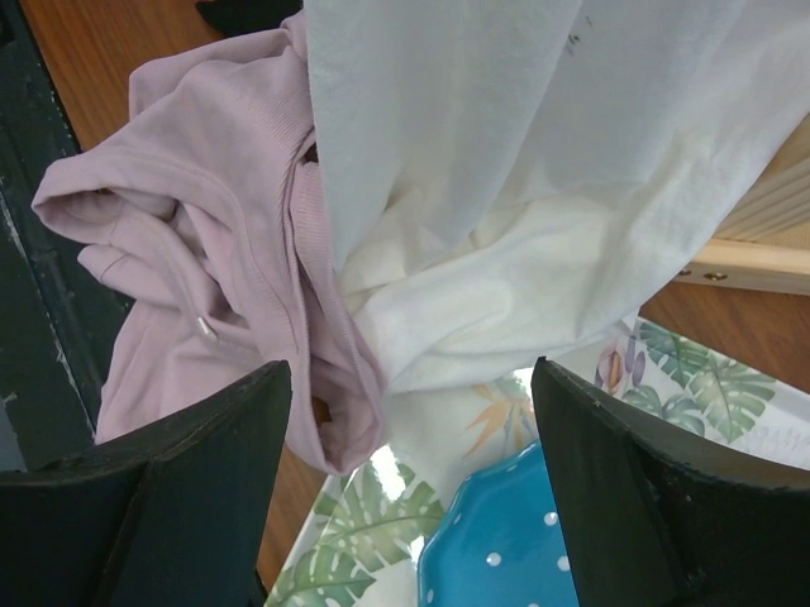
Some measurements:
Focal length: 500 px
Input: If the white garment located at (x=533, y=158) were knocked straight sideways toward the farther of the photo's left and right edges, which edge would it head for, left or right?
Output: Left.
Input: Of the two sideways gaps around the white garment located at (x=533, y=158), is the gap to the left border the larger one?
Output: Yes.
